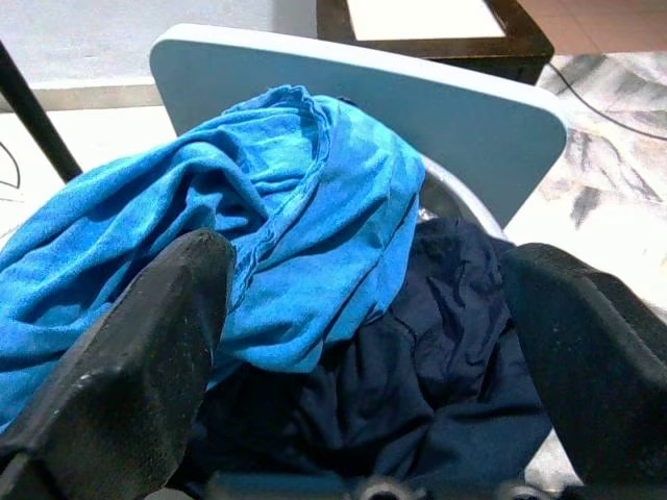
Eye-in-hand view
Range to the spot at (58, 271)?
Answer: 0.178 m
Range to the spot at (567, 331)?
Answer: 0.078 m
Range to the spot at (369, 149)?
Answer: 0.281 m
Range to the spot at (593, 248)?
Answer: 1.031 m
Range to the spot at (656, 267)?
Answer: 1.005 m
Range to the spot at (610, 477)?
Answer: 0.068 m
